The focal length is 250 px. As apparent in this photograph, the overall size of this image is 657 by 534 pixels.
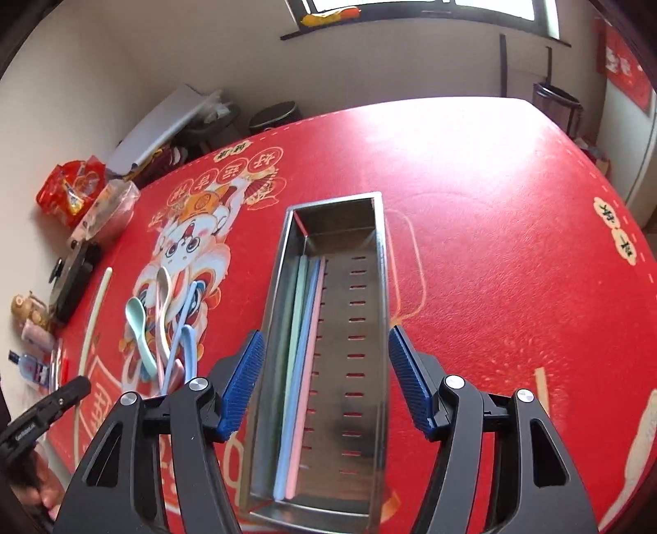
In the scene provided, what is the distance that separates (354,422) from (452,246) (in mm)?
180

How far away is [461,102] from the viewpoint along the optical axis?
0.375 m

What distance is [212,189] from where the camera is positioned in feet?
1.378

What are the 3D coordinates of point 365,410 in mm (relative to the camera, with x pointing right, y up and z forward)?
(31, -104, 170)

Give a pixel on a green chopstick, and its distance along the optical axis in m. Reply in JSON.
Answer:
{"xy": [298, 295], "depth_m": 0.234}

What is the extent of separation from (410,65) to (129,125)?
52.85 inches

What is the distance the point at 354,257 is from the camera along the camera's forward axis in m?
0.248

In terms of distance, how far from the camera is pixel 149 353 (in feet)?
0.789

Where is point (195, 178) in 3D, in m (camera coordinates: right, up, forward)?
(-0.283, 0.209, 0.482)

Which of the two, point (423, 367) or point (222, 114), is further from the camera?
point (222, 114)

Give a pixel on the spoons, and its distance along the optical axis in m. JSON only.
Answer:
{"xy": [140, 329], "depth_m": 0.268}

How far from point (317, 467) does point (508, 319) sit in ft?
0.637

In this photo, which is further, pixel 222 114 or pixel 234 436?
pixel 222 114

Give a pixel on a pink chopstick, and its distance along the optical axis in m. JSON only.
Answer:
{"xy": [306, 370], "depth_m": 0.196}

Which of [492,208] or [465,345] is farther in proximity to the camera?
[492,208]

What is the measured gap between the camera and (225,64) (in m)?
0.821

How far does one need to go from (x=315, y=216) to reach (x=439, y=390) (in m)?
0.214

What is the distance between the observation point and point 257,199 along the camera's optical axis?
1.159 feet

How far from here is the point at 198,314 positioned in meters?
0.270

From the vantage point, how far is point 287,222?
0.244 meters
